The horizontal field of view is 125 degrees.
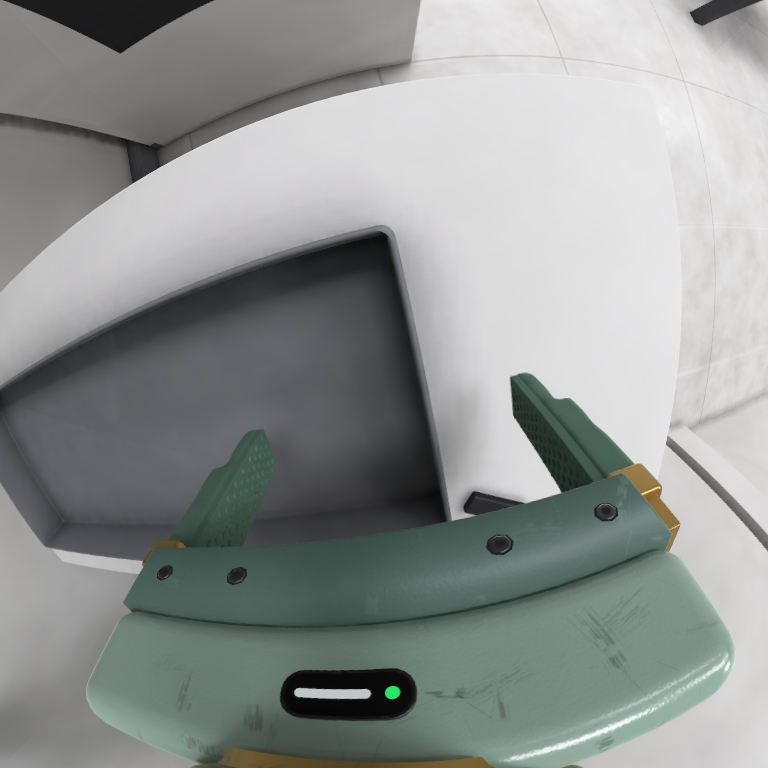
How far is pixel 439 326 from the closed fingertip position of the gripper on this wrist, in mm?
74

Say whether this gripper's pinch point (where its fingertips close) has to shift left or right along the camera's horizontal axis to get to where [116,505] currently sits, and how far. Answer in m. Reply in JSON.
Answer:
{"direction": "left", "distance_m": 0.262}

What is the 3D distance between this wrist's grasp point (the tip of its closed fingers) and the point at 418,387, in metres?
0.061

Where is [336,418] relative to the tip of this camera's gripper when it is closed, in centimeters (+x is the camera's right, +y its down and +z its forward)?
(-3.1, 0.4, 6.5)

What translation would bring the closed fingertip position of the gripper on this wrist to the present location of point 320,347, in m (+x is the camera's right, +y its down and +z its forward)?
(-0.038, -0.038, 0.047)

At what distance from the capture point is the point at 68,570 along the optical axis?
392mm

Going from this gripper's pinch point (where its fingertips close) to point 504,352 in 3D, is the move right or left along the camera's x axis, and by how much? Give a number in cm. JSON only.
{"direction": "right", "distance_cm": 7.1}

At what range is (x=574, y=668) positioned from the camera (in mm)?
29

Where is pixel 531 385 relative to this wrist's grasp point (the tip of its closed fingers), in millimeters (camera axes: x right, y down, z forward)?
(56, -17, -23)

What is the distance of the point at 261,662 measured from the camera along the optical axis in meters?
0.039

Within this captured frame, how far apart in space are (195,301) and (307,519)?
170 millimetres

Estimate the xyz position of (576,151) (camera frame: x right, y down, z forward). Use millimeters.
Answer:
(113, -136, 152)

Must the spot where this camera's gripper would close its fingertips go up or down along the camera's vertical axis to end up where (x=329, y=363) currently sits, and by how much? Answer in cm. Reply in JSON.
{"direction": "up", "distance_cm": 2.9}

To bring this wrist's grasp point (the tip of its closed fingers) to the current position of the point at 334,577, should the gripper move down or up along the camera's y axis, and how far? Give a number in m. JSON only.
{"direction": "down", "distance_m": 0.017}

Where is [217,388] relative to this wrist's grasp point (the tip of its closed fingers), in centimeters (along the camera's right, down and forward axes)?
(-10.9, -1.4, 5.7)

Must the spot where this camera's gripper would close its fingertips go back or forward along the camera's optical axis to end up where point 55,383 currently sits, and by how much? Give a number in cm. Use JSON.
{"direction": "forward", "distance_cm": 5.6}

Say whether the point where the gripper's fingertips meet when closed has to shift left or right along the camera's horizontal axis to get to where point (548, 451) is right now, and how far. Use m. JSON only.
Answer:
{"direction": "right", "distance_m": 0.053}

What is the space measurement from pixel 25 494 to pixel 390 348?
0.436 meters

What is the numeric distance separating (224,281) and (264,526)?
0.178 meters

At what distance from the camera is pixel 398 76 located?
0.729 meters
